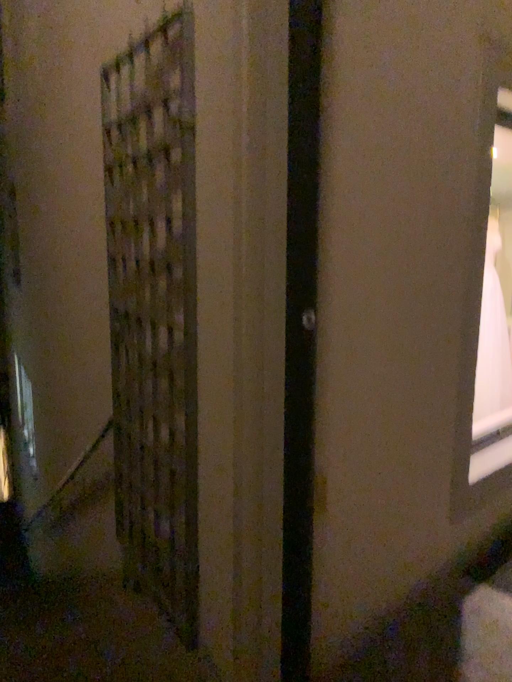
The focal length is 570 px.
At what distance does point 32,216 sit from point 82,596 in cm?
310

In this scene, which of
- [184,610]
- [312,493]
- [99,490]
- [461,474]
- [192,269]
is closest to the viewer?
[312,493]

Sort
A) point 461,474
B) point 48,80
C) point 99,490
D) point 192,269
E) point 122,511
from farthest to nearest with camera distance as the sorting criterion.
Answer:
point 48,80
point 99,490
point 122,511
point 461,474
point 192,269

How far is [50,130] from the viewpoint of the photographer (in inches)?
166

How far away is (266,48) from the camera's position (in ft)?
4.58

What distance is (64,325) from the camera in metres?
4.46

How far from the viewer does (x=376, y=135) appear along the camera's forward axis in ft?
5.88

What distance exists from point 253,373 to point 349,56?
97 cm

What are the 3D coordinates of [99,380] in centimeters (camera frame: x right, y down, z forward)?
(-115, 35, 415)

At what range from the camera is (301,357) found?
153cm

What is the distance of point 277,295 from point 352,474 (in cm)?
80

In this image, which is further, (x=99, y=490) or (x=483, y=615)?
(x=99, y=490)

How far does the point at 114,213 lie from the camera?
2508 mm

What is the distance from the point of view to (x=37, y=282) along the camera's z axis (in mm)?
4488

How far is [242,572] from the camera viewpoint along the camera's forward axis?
174 centimetres

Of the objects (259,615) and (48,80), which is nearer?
(259,615)

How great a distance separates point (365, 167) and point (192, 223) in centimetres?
57

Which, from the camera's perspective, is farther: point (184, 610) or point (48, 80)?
point (48, 80)

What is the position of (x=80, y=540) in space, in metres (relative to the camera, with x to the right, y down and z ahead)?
(-1.21, 1.43, 3.90)

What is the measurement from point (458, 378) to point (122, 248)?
1592mm

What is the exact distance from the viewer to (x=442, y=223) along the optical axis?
2.17m

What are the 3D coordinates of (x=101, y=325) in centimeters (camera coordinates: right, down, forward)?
(-108, -6, 399)

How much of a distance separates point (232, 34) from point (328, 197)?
1.67ft
